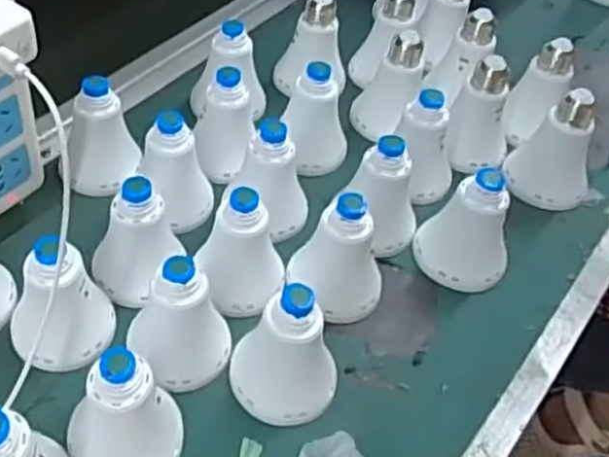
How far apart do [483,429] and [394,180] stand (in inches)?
6.59

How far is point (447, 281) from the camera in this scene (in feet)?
1.76

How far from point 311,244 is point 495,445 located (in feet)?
0.53

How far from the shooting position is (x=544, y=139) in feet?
1.94

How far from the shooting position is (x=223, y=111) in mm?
555

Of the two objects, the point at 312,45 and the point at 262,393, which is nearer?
the point at 262,393

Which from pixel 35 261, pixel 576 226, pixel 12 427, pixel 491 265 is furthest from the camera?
pixel 576 226

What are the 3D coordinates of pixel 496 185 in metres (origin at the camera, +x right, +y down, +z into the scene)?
(0.126, -0.030, 0.505)

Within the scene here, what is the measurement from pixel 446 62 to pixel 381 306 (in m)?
0.26

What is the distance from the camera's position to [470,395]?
0.48 m

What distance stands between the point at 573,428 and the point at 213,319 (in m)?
0.73

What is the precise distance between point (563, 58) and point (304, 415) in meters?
0.37

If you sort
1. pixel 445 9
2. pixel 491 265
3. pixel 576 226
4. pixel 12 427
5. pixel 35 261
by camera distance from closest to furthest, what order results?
pixel 12 427 < pixel 35 261 < pixel 491 265 < pixel 576 226 < pixel 445 9

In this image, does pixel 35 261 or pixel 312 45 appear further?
pixel 312 45

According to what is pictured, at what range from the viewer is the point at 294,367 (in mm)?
433

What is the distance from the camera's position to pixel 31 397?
0.44 meters

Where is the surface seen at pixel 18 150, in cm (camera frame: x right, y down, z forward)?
(-18.8, -5.1, 46.7)

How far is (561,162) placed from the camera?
59.2 cm

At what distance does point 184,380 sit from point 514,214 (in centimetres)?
29.5

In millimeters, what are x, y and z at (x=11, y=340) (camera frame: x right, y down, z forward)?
(-188, 72, 465)

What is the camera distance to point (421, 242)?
554 mm

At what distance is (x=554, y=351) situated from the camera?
0.51m

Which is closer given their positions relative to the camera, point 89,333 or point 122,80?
point 89,333
